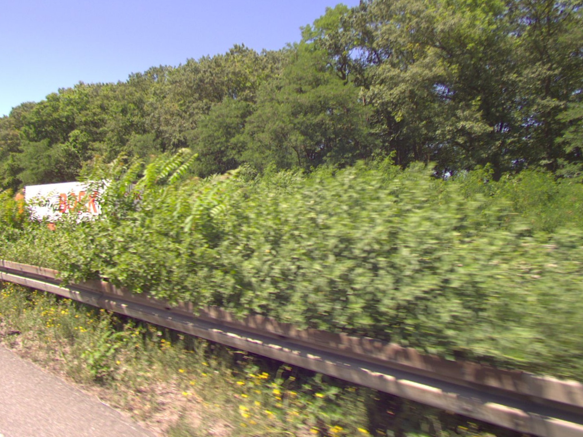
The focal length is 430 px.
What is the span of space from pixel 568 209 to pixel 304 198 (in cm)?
2251

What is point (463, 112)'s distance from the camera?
1293 inches

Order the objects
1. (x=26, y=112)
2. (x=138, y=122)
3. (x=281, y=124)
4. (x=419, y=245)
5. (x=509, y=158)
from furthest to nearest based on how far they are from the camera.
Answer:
(x=26, y=112)
(x=138, y=122)
(x=281, y=124)
(x=509, y=158)
(x=419, y=245)

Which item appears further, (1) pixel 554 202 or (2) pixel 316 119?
(2) pixel 316 119

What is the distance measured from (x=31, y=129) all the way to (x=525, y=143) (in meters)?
73.5

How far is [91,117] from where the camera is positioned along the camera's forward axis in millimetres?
65390

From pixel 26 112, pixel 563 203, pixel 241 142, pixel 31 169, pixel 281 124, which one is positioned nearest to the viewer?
pixel 563 203

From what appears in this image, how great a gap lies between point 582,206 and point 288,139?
22097 millimetres

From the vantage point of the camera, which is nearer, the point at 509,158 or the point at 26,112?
the point at 509,158

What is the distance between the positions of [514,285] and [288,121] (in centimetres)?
3747

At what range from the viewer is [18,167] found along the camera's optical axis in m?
70.3

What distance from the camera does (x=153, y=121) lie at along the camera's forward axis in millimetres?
53626

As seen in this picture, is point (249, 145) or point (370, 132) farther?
point (249, 145)

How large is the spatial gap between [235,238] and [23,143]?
266ft

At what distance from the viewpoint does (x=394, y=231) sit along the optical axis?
8.67 feet

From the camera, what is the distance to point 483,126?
32374 millimetres

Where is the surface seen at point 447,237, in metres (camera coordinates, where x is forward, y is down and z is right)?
(2.45, 0.10, 0.85)

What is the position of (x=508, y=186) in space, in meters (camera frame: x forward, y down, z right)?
(23.87, -1.69, 11.47)

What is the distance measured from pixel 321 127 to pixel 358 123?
11.5 feet

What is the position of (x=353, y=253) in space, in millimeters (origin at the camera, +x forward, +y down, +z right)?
(2930, 225, 408)

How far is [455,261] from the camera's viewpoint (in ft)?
8.56

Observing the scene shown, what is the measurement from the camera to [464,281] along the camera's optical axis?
2484 millimetres

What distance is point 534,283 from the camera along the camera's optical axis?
8.24 feet
